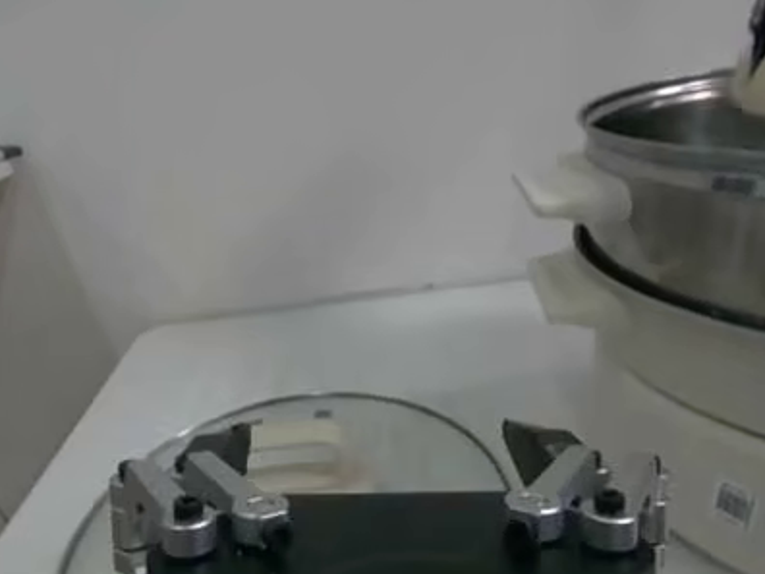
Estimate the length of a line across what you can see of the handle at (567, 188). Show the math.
True span: about 5.7 cm
Edge pixels: (518, 188), (626, 188)
Apparent span = 626 - 518 = 108 px
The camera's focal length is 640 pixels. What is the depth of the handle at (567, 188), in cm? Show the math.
Depth = focal length * true span / apparent span = 640 * 5.7 / 108 = 33.8 cm
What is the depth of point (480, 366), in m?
0.55
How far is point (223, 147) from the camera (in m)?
0.67
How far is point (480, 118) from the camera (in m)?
0.65
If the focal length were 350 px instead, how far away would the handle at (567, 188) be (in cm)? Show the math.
Depth = focal length * true span / apparent span = 350 * 5.7 / 108 = 18.5 cm
